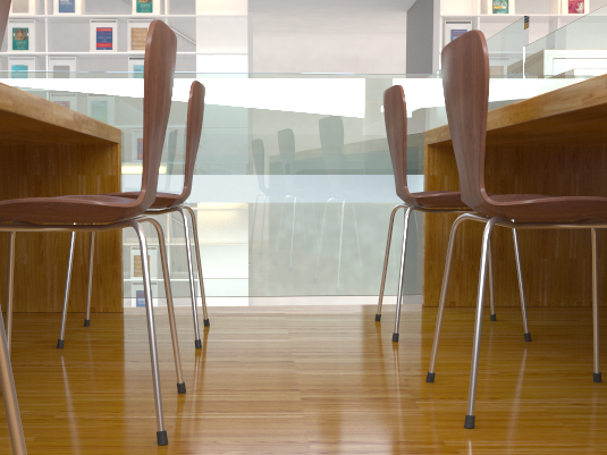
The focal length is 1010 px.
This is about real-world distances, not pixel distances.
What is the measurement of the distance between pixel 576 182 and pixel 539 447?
202 cm

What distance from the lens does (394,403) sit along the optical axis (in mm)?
1953

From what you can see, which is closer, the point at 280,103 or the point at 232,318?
the point at 232,318

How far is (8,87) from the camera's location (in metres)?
1.83

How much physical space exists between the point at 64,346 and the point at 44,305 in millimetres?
723

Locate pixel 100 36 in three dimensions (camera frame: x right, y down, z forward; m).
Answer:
(-1.84, -1.72, 9.17)

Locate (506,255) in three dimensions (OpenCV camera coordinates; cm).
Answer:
(70, 10, 351)

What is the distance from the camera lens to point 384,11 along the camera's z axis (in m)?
11.5

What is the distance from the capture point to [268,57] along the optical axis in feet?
43.9

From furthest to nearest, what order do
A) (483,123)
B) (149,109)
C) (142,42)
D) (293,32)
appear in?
(293,32) → (142,42) → (483,123) → (149,109)

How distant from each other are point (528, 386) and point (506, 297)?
1409mm

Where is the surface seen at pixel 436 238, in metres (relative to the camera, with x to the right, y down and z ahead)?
(0.46, 0.04, 3.50)

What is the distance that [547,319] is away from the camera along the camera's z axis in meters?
3.20

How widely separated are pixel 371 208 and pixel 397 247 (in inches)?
6.6

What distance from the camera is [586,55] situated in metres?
4.22

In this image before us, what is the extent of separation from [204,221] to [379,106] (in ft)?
2.37

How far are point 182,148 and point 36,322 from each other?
2.60 feet

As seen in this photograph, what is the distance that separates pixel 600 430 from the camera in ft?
5.74

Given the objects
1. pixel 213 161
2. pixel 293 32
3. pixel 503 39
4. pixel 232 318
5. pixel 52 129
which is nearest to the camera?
pixel 52 129

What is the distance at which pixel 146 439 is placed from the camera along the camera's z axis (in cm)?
166

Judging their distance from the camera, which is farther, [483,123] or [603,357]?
[603,357]

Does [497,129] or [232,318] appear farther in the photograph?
[232,318]

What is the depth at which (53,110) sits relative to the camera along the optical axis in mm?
2235
